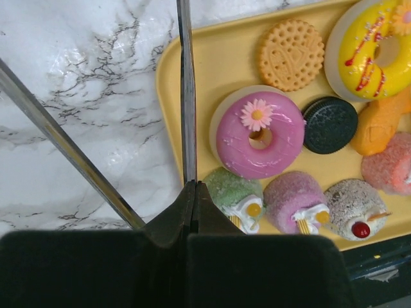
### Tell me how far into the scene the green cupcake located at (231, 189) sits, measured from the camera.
About 0.191m from the camera.

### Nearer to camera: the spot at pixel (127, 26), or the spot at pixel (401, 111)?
I'd say the spot at pixel (127, 26).

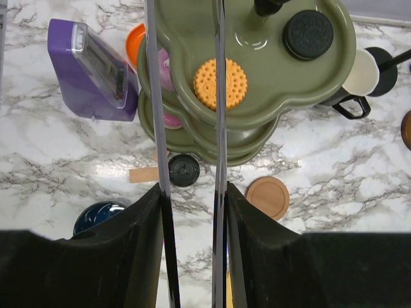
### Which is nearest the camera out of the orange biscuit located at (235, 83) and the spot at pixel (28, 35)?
The orange biscuit located at (235, 83) is closer to the camera.

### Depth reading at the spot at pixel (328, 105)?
That's 0.498m.

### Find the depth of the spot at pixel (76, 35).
0.262m, roughly.

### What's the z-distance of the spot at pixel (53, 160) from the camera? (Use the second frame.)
Roughly 0.431m from the viewpoint.

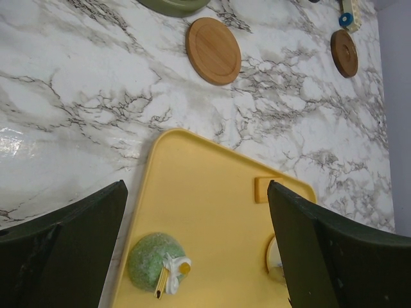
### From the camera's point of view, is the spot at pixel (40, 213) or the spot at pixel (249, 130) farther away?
The spot at pixel (249, 130), I'd say.

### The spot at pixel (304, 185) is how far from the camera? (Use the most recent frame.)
Approximately 0.417m.

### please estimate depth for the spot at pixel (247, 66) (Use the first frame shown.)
0.182m.

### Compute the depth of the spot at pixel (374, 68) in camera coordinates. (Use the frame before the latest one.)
I'd say 0.427m.

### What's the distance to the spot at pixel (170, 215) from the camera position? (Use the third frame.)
Its depth is about 0.270m.

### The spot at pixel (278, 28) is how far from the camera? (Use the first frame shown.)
It's about 0.164m away.

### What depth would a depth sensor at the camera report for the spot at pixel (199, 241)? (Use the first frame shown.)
Maybe 0.033m.

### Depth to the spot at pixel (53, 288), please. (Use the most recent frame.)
Close to 0.080m.

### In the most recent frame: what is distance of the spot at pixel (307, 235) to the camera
Somewhere near 0.093m.

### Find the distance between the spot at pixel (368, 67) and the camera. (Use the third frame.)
About 0.672m from the camera.

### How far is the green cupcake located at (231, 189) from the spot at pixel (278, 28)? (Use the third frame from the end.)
Close to 0.116m.

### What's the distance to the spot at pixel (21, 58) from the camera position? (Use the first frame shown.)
0.167m or so.

